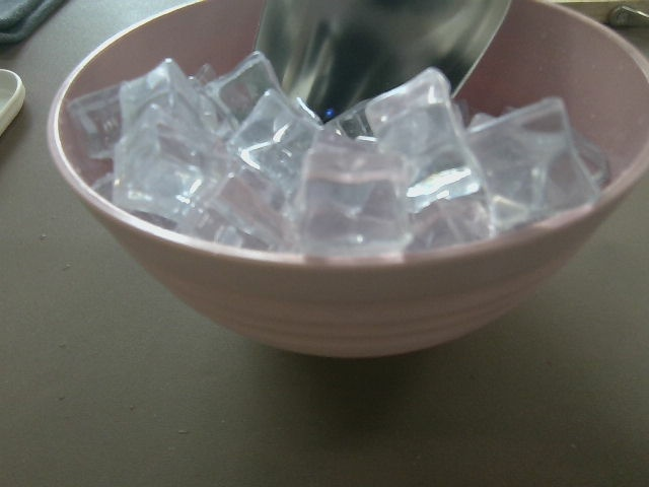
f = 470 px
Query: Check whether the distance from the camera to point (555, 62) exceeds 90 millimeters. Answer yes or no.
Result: yes
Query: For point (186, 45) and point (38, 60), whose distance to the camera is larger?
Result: Between point (38, 60) and point (186, 45), the one that lies farther from the camera is point (38, 60).
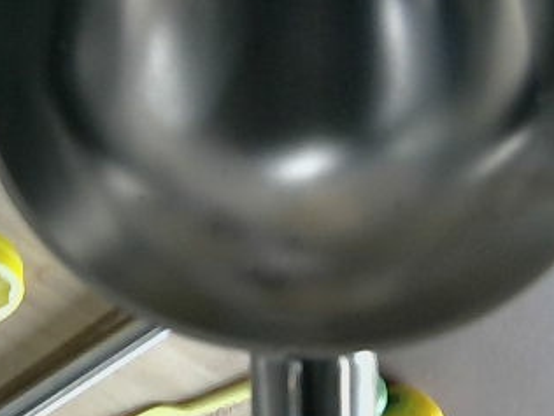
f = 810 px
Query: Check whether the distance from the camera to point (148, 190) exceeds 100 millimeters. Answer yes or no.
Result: yes
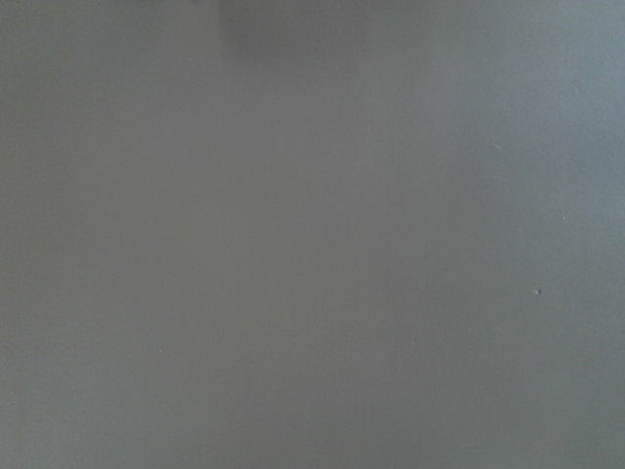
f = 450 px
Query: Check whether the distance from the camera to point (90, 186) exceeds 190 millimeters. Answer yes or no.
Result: yes
